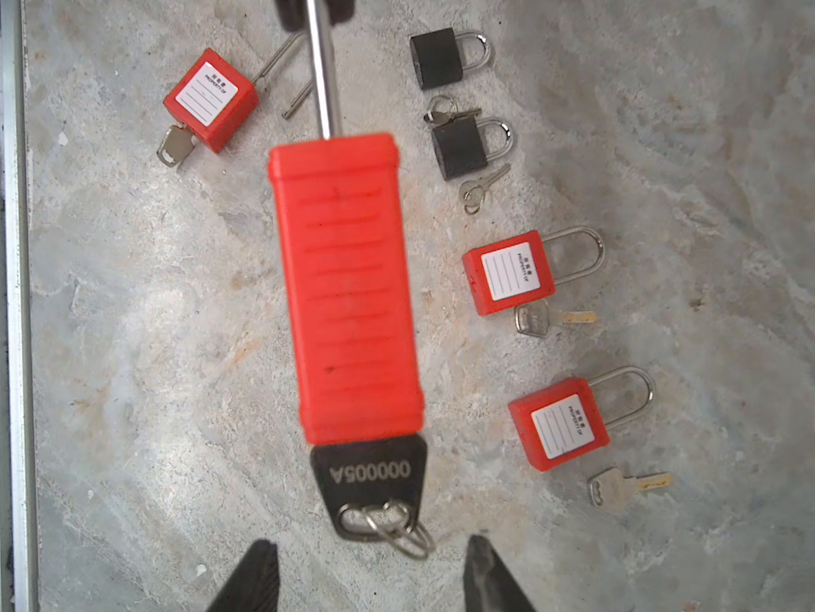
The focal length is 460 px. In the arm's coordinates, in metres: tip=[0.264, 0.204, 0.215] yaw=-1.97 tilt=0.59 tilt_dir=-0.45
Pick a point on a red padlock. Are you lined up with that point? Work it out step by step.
Red padlock: at (346, 285)
Going straight down, the gripper lands at: (343, 425)
Error right in the image ≈ -0.002 m
Error up in the image ≈ 0.052 m
Image right, in the arm's axes = (cos(yaw), sin(yaw)) = (cos(-1.97), sin(-1.97)) = (-0.389, -0.921)
Image up, in the arm's axes = (-sin(yaw), cos(yaw)) = (0.921, -0.389)
Move = error right × image right + error up × image up = -0.002 × (-0.389, -0.921) + 0.052 × (0.921, -0.389) = (0.049, -0.018) m
New position = tip + move = (0.264, 0.204) + (0.049, -0.018) = (0.313, 0.186) m
Length of the move = √(0.049² + (-0.018)²) = 0.052 m
Lined up (within 0.02 m)? 0.052 ≥ 0.02, so no
